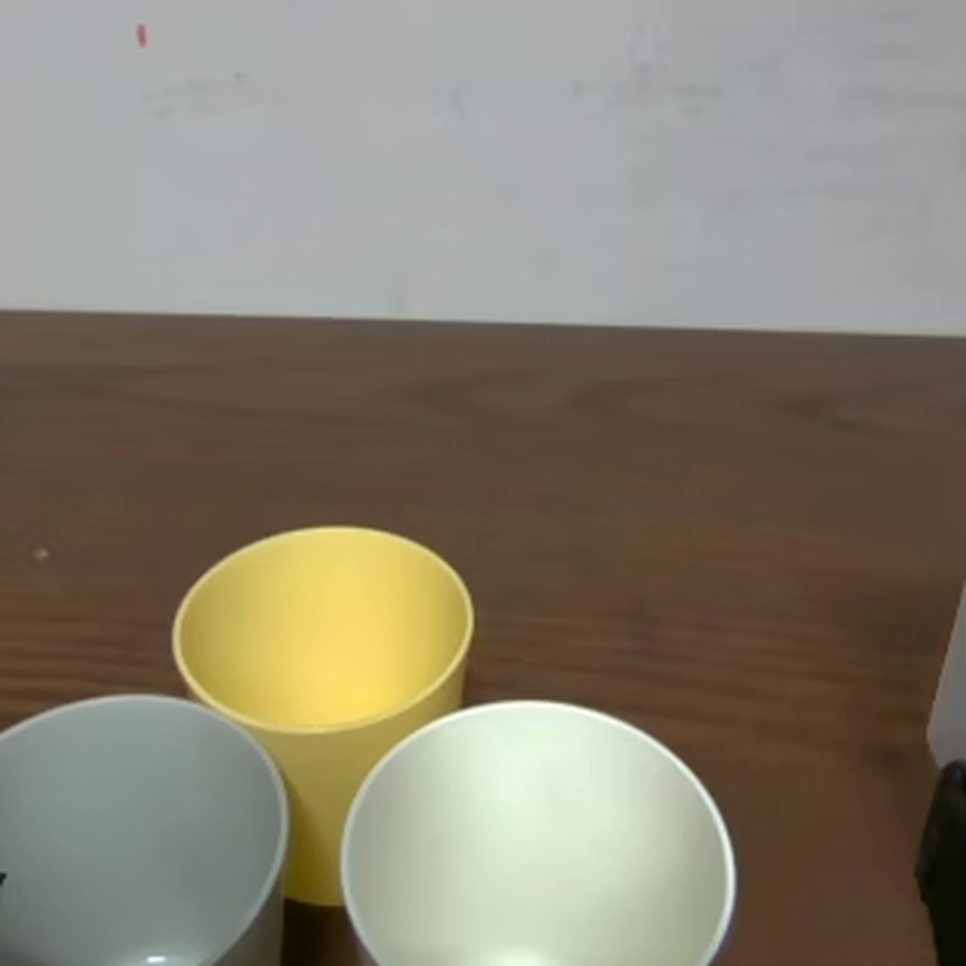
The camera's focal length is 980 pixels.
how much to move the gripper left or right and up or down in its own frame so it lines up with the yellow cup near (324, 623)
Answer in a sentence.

It's 3.3 cm to the left and 9.7 cm down in the gripper's frame.

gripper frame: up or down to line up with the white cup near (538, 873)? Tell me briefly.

You'd move down.

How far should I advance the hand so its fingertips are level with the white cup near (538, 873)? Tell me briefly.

Approx. 10.2 cm.

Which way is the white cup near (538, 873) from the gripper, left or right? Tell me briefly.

Looks like right.

